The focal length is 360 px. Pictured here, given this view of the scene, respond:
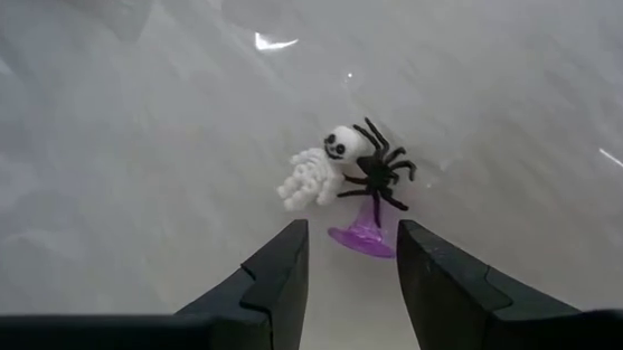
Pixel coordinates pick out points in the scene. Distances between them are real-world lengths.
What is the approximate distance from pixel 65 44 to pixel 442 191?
212mm

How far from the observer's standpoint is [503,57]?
0.10 metres

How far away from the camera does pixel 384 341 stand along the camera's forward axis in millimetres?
121

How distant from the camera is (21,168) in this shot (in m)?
0.23

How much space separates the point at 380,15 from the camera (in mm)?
120

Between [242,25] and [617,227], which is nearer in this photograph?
[617,227]

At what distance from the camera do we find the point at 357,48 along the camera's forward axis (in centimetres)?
12.4

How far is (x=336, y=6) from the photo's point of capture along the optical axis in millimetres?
127

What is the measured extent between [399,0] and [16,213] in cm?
25.6

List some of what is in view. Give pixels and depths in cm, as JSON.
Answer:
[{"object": "black spider", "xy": [376, 172], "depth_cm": 11.7}, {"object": "white skeleton", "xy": [320, 171], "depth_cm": 12.1}, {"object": "purple trinket", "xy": [365, 230], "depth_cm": 12.1}]

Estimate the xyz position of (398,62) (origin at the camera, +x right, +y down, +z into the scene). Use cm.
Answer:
(2.8, -3.6, 11.7)

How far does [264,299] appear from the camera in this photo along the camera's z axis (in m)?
0.06

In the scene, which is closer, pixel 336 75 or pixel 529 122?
pixel 529 122

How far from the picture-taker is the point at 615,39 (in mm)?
90

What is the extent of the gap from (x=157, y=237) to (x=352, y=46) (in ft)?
0.40

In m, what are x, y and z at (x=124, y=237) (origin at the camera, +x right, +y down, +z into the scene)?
(-0.093, 0.031, 0.184)

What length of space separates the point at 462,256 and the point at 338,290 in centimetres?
5.9

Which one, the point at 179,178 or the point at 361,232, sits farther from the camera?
the point at 179,178
